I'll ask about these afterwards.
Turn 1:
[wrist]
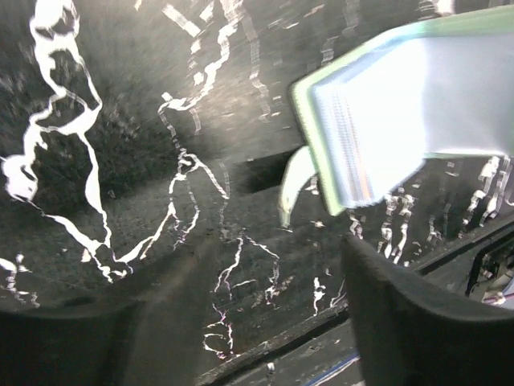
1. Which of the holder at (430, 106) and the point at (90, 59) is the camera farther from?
The holder at (430, 106)
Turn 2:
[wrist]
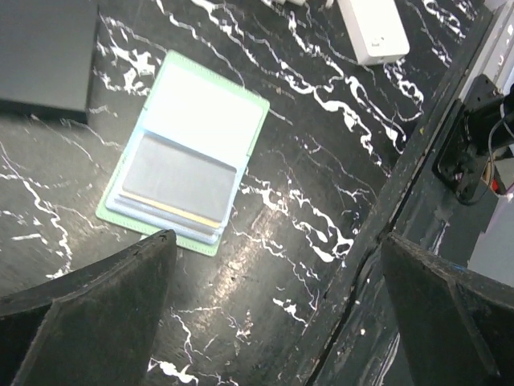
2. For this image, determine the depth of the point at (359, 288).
0.364 meters
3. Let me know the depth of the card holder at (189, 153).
0.309 meters
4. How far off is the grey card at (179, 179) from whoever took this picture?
0.300 meters
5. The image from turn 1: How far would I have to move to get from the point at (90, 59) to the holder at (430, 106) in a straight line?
0.200 meters
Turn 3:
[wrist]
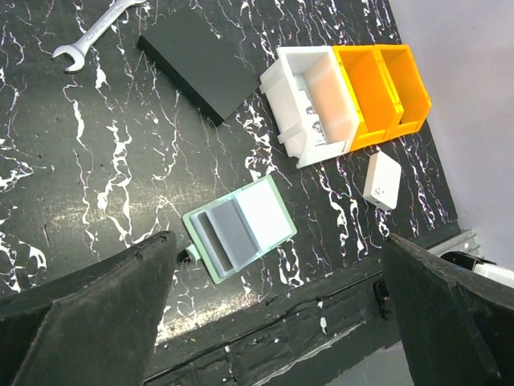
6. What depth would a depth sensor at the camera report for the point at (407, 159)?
0.751 meters
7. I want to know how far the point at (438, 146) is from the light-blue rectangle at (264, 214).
0.552 meters
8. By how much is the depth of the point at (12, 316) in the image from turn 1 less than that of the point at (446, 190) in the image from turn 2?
0.387 meters
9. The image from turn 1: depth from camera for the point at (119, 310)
0.067 meters
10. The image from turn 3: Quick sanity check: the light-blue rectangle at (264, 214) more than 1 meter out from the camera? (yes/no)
No
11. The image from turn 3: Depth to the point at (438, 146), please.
0.830 meters
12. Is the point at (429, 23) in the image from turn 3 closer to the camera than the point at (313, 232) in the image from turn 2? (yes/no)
No
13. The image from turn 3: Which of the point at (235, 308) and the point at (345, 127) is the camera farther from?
The point at (345, 127)
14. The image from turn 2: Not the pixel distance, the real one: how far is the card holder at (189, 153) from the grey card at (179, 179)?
0.026 meters
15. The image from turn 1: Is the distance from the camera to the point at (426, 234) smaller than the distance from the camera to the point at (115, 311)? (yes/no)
No
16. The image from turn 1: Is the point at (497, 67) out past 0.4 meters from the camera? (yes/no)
No
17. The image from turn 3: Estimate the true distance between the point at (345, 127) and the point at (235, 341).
0.386 meters
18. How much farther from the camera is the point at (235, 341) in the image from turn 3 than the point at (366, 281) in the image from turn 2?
0.107 meters
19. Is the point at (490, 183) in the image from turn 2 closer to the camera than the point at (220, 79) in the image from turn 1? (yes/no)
No
